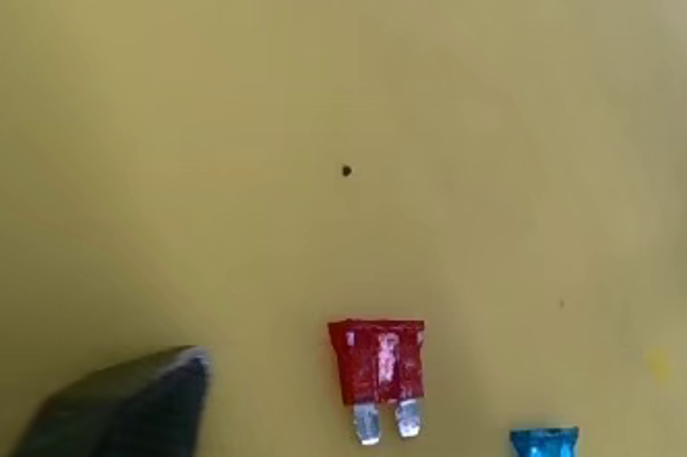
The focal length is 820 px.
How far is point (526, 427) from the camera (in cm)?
16.1
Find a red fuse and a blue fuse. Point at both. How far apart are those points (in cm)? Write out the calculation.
Red fuse: pixel (381, 373), depth ≈ 12.8 cm
Blue fuse: pixel (547, 451), depth ≈ 15.7 cm
Gap in the image plane ≈ 3.6 cm
Depth gap = 15.7 - 12.8 = 2.9 cm
Total distance = sqrt(gap in the image plane^2 + depth gap^2) = sqrt(3.6^2 + 2.9^2) = 4.6 cm
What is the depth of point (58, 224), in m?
0.098
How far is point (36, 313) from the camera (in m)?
0.092
